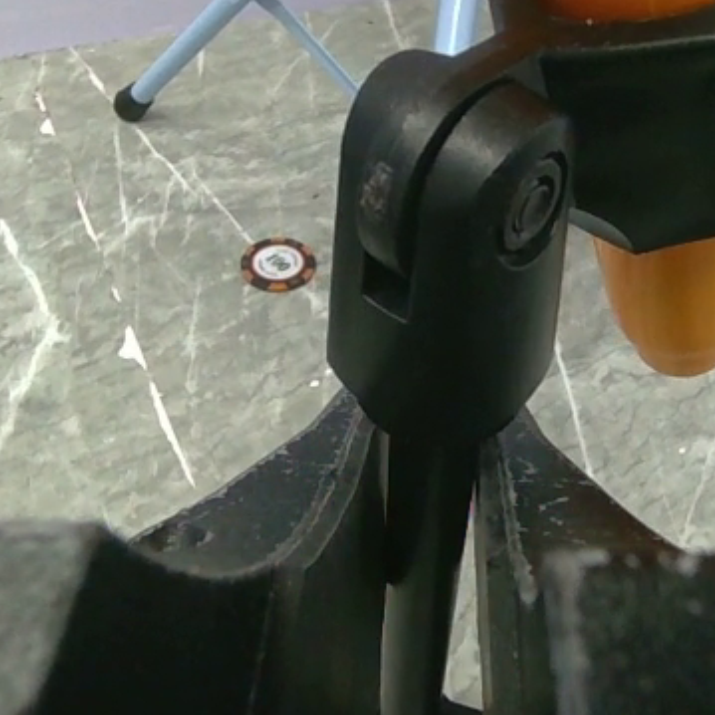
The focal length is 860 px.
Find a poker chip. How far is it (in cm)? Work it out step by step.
Position in the image: (277, 263)
Opposite edges: (241, 264), (315, 264)
Size in the image = 315 − 241 = 74 px
Physical size ≈ 3.9 cm
Depth = focal length × physical size / size in the image = 860 × 3.9 / 74 = 45.3 cm
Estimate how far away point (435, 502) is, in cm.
10.4
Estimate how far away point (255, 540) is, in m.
0.074
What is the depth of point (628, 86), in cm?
9.3
